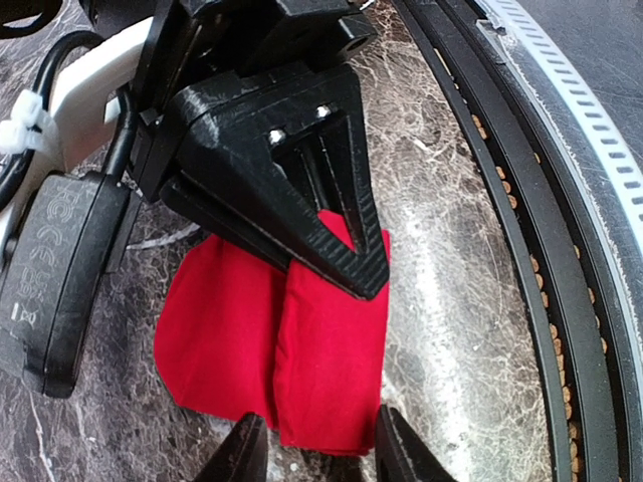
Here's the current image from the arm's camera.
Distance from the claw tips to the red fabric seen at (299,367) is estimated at 2.0 cm.
